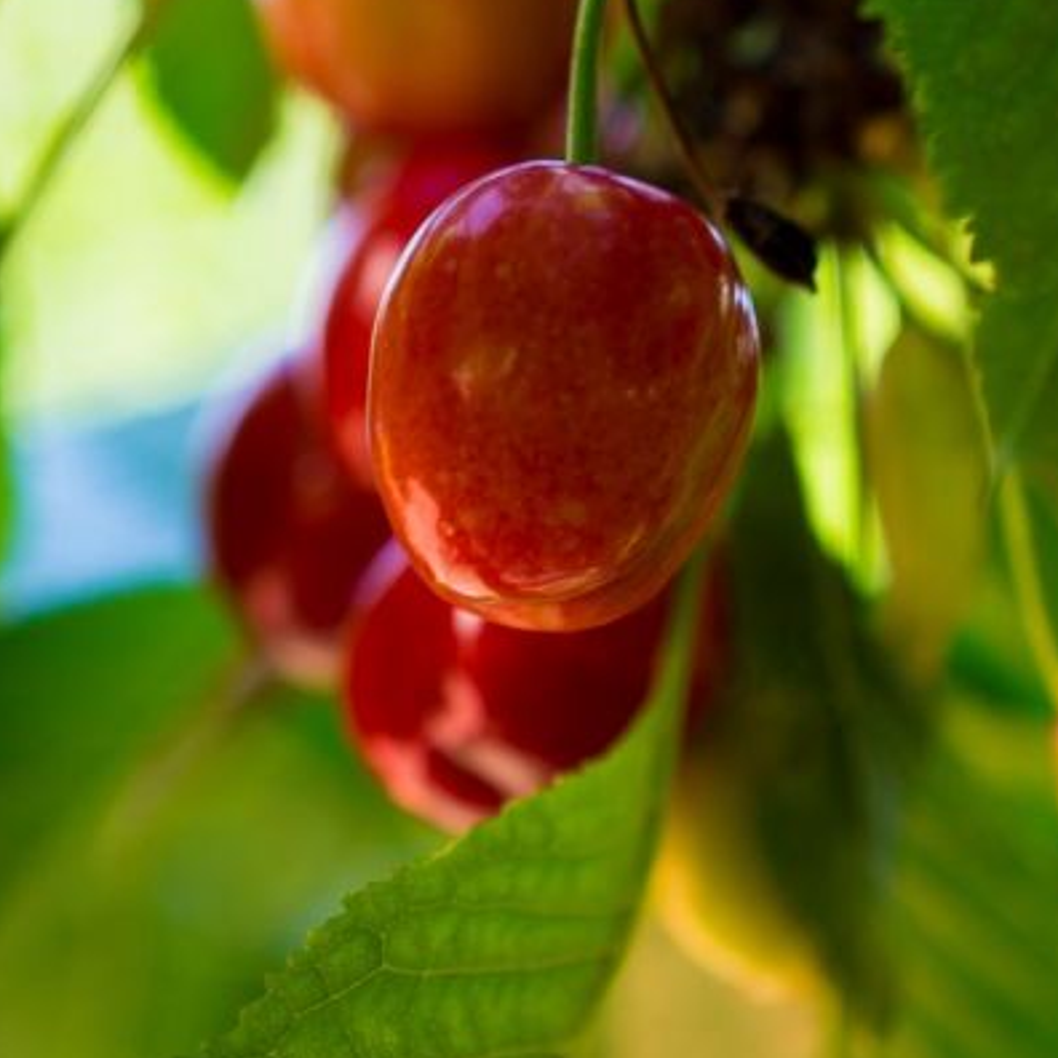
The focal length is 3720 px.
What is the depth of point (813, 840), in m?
0.211
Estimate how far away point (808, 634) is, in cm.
21.7
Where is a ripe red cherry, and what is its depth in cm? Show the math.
Pixel: (562, 394)
Edge pixels: (524, 623), (594, 169)
Span in pixels = sqrt((594 - 524)^2 + (623 - 169)^2) = 459 px
Actual span ≈ 2.0 cm
Depth = focal length * actual span / span in pixels = 3720 * 2.0 / 459 = 16.2 cm
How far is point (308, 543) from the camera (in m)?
0.241
